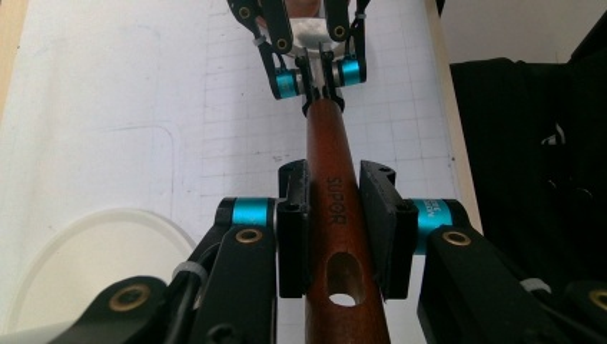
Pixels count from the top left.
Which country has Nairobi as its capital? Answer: Kenya
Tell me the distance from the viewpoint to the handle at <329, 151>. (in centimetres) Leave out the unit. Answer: 13.9
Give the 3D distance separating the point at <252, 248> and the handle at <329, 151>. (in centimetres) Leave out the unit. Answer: 7.9
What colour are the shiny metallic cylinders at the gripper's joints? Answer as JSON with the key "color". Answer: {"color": "blue"}
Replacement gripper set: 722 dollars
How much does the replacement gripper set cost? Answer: 722 dollars
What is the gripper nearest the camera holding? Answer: a brown wooden handle
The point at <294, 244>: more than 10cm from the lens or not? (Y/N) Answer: N
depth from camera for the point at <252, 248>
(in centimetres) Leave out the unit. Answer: 6.8
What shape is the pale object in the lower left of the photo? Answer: It is round, with a raised rim.
